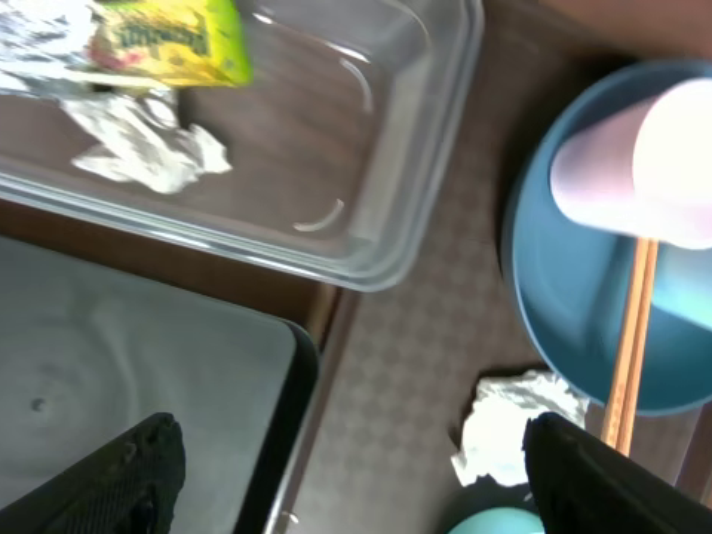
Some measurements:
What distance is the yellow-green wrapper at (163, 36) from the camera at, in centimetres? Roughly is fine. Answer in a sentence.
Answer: Seen from the camera, the yellow-green wrapper at (163, 36) lies at a depth of 22 cm.
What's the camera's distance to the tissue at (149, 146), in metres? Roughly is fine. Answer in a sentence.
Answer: The range from the camera to the tissue at (149, 146) is 0.23 m.
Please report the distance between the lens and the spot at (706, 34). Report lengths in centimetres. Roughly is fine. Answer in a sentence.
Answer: The range from the camera to the spot at (706, 34) is 32 cm.
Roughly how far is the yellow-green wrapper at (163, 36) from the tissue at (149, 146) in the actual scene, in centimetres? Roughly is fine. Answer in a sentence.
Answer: The distance of the yellow-green wrapper at (163, 36) from the tissue at (149, 146) is about 5 cm.
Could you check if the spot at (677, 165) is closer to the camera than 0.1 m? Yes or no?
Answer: No.
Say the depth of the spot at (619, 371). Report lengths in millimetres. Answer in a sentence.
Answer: The spot at (619, 371) lies at roughly 271 mm from the camera.
